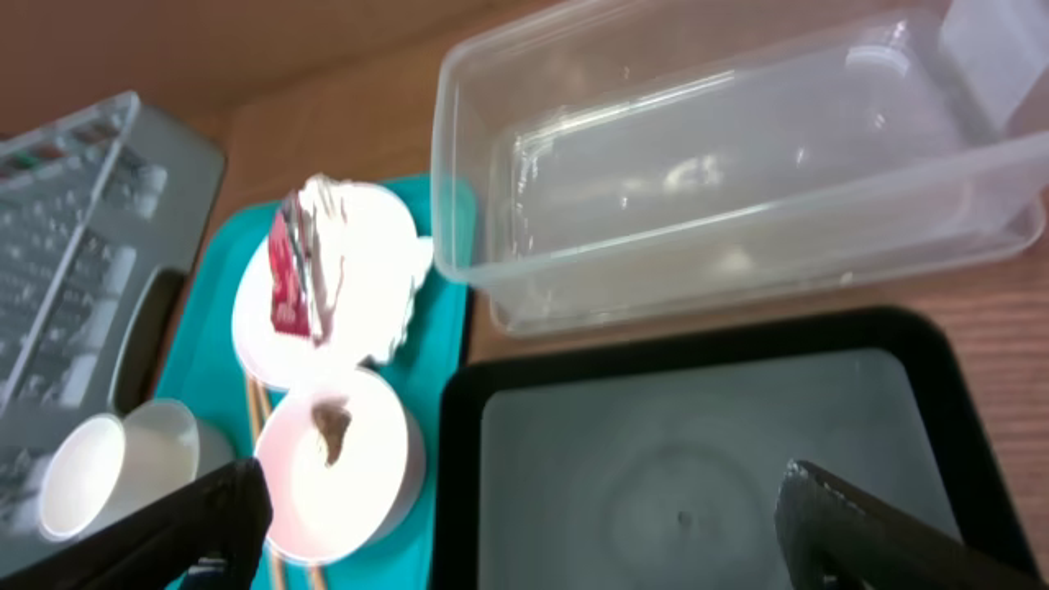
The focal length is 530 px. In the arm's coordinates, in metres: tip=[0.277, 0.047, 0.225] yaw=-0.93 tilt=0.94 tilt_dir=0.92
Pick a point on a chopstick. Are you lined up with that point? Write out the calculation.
Chopstick: at (256, 395)
Going straight down, the gripper lands at: (668, 533)
Offset right in the picture ~ -0.321 m
Offset up in the picture ~ 0.105 m
Picture right, in the arm's axes = (cos(yaw), sin(yaw)) = (cos(-0.93), sin(-0.93)) = (0.598, -0.802)
Picture up, in the arm's axes = (-sin(yaw), cos(yaw)) = (0.802, 0.598)
Move = offset right * picture right + offset up * picture up = -0.321 * (0.598, -0.802) + 0.105 * (0.802, 0.598) = (-0.108, 0.320) m
New position = tip + move = (0.277, 0.047) + (-0.108, 0.320) = (0.169, 0.367) m
Distance to move = sqrt((-0.108)**2 + 0.320**2) = 0.338 m
Lined up (within 0.02 m)? 0.338 >= 0.02, so no
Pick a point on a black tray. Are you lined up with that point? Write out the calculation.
Black tray: at (887, 328)
Going straight down, the gripper lands at: (668, 533)
Offset right in the picture ~ 0.124 m
Offset up in the picture ~ 0.094 m
Picture right, in the arm's axes = (cos(yaw), sin(yaw)) = (cos(-0.93), sin(-0.93)) = (0.598, -0.802)
Picture up, in the arm's axes = (-sin(yaw), cos(yaw)) = (0.802, 0.598)
Move = offset right * picture right + offset up * picture up = 0.124 * (0.598, -0.802) + 0.094 * (0.802, 0.598) = (0.150, -0.043) m
New position = tip + move = (0.277, 0.047) + (0.150, -0.043) = (0.427, 0.004) m
Distance to move = sqrt(0.150**2 + (-0.043)**2) = 0.156 m
Lined up (within 0.02 m)? 0.156 >= 0.02, so no
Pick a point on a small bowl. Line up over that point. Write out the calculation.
Small bowl: at (345, 502)
Going straight down, the gripper lands at: (668, 533)
Offset right in the picture ~ -0.198 m
Offset up in the picture ~ 0.018 m
Picture right, in the arm's axes = (cos(yaw), sin(yaw)) = (cos(-0.93), sin(-0.93)) = (0.598, -0.802)
Picture up, in the arm's axes = (-sin(yaw), cos(yaw)) = (0.802, 0.598)
Move = offset right * picture right + offset up * picture up = -0.198 * (0.598, -0.802) + 0.018 * (0.802, 0.598) = (-0.104, 0.170) m
New position = tip + move = (0.277, 0.047) + (-0.104, 0.170) = (0.173, 0.217) m
Distance to move = sqrt((-0.104)**2 + 0.170**2) = 0.199 m
Already lined up (within 0.02 m)? 0.199 >= 0.02, so no
